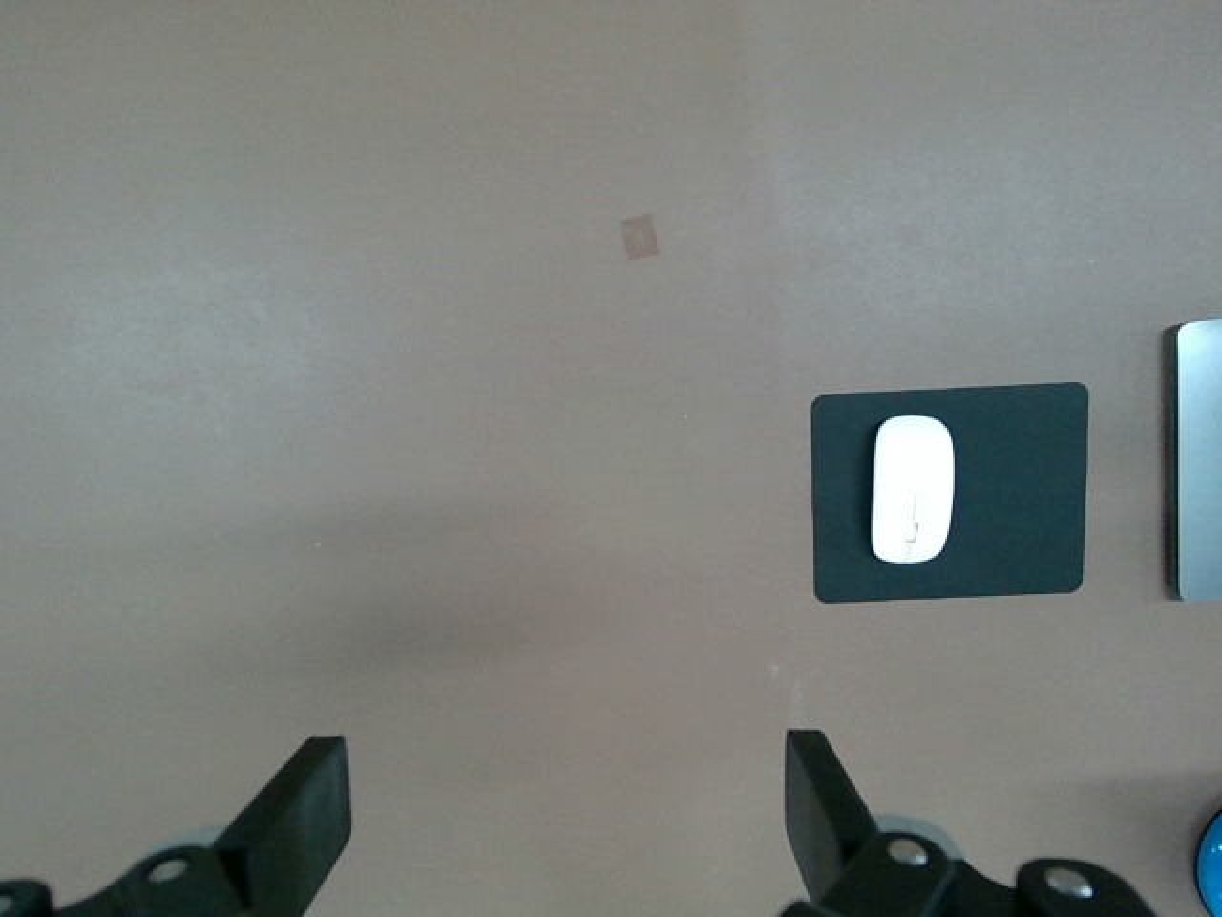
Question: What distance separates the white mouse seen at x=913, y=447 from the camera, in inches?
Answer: 21in.

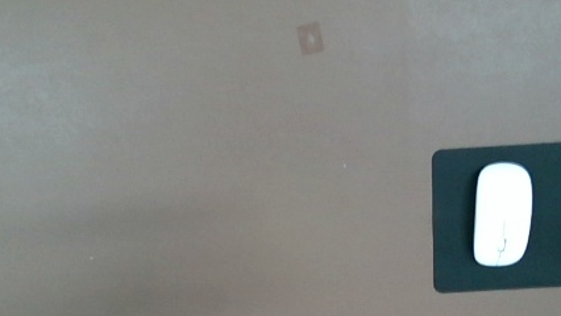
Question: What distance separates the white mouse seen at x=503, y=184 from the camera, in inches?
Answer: 21in.

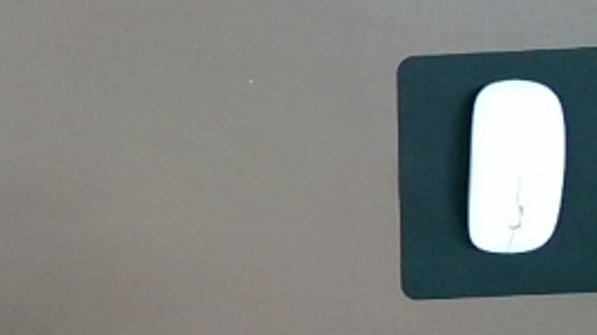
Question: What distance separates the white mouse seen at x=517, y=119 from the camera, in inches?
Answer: 21in.

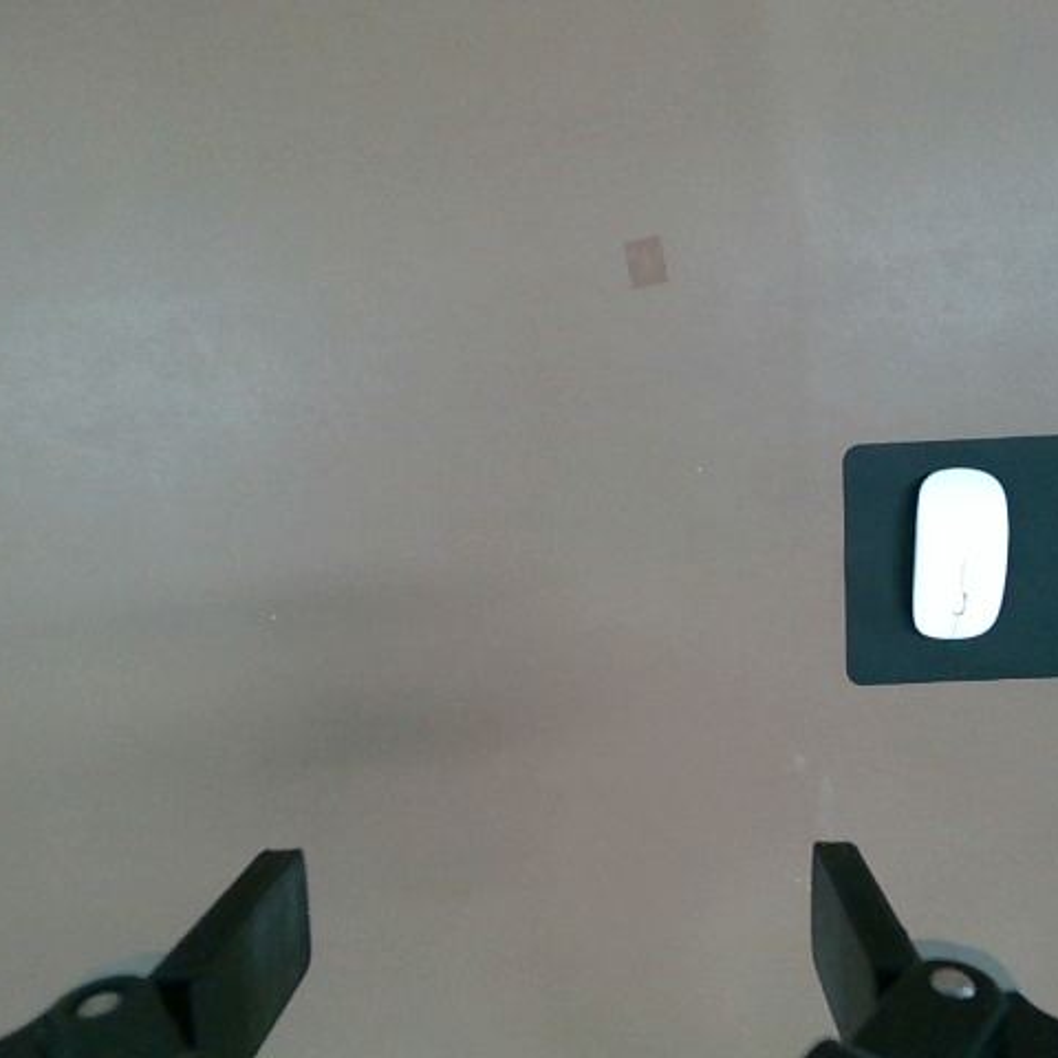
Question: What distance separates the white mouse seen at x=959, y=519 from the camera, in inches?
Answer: 21in.

